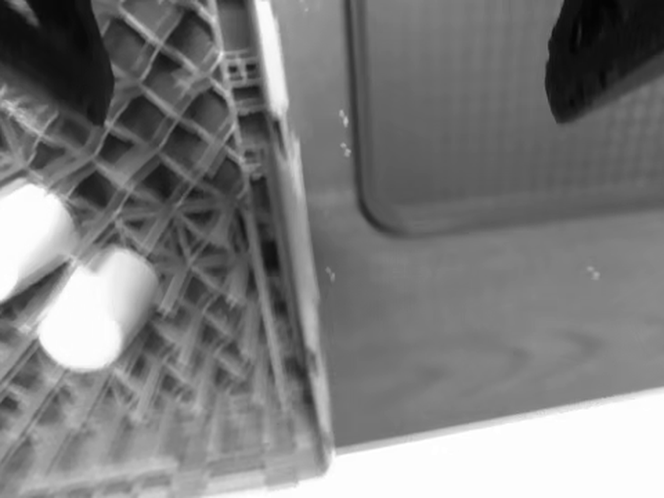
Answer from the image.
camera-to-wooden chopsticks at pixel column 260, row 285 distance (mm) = 426
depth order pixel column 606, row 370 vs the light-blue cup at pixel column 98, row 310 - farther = pixel column 606, row 370
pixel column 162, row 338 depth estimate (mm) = 449
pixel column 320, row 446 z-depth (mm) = 446
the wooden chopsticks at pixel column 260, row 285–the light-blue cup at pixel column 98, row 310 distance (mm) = 143
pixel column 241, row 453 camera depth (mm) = 452
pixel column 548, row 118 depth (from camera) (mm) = 404
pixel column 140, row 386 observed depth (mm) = 464
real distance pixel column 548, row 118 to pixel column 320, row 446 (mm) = 381
